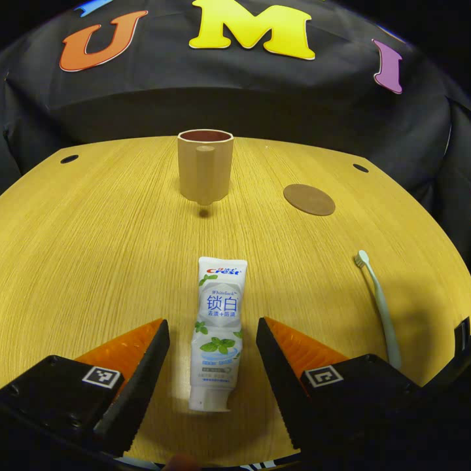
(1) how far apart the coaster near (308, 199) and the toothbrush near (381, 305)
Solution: About 21.5 cm
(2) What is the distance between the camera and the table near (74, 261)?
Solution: About 20.0 cm
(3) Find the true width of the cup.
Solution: About 6.9 cm
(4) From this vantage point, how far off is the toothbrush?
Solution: About 17.2 cm
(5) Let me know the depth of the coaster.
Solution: About 31.0 cm
